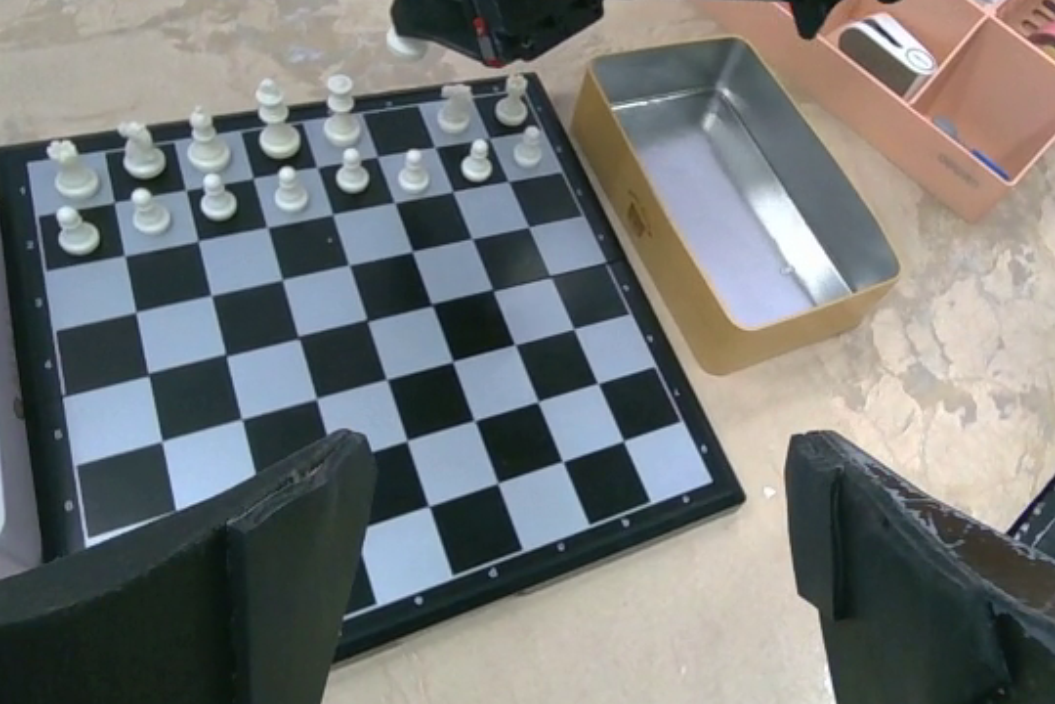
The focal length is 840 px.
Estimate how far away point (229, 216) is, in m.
0.406
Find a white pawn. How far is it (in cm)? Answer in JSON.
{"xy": [77, 235], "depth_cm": 37.8}
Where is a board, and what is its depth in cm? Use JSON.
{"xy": [428, 319], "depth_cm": 40.6}
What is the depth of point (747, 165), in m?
0.531
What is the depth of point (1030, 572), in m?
0.086
